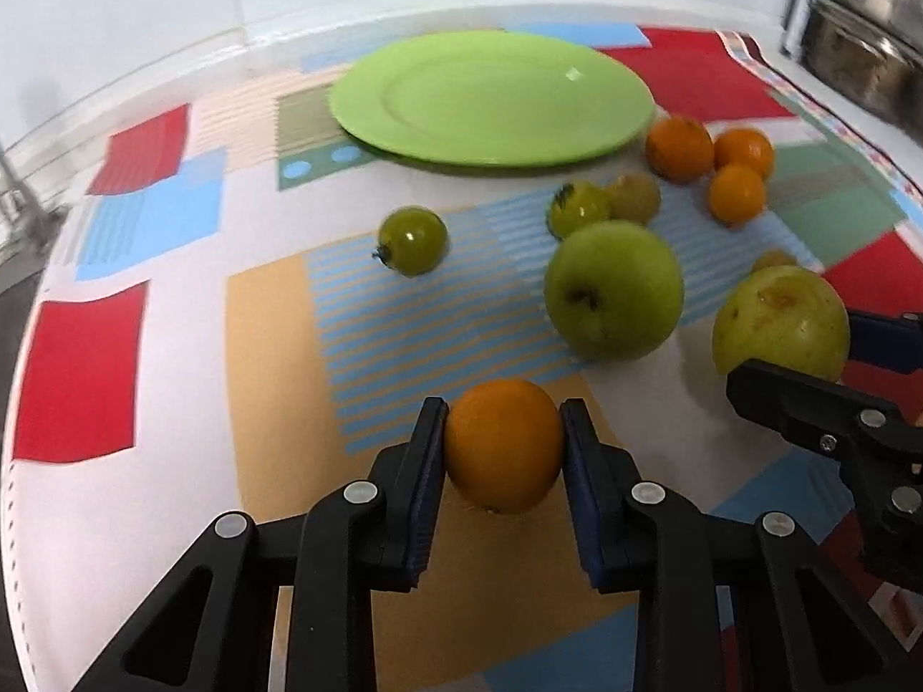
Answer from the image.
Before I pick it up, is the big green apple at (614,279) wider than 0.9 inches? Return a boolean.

true

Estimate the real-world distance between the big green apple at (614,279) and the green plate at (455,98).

8.2 inches

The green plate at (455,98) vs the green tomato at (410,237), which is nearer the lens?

the green tomato

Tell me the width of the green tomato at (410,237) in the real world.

1.1 inches

